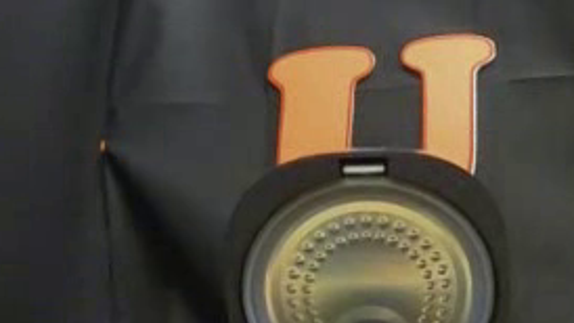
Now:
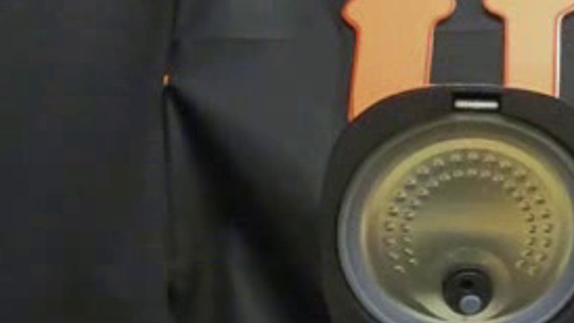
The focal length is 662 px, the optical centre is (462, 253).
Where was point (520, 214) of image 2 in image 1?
[417, 272]
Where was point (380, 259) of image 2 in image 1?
[286, 319]
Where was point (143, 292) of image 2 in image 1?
out of view
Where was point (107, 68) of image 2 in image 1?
[47, 132]
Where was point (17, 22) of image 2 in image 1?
out of view
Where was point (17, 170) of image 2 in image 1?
out of view
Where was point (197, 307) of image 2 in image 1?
out of view
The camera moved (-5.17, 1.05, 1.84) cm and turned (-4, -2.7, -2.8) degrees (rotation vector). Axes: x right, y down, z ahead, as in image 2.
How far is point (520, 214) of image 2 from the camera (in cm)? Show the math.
Match in image 1: (417, 272)
Lens distortion: small
With the camera's turn undone = (417, 272) rotated by (4, 2.7, 2.8) degrees = (449, 224)
Parallax in x = 449 − 520 = -71 px
Pixels from centre = 449 − 462 = -13 px
Depth = (focal length × move right − pixels from centre × move ahead) ÷ parallax = (662 × (-5.17) − (-13) × 1.84) ÷ (-71) = (-3422.54 − (-23.92)) ÷ (-71) = -3398.62 ÷ (-71) = 47.9 cm
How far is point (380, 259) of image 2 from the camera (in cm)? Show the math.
Match in image 1: (286, 319)
Lens distortion: too large to triangulate
Depth ≈ 48.4 cm
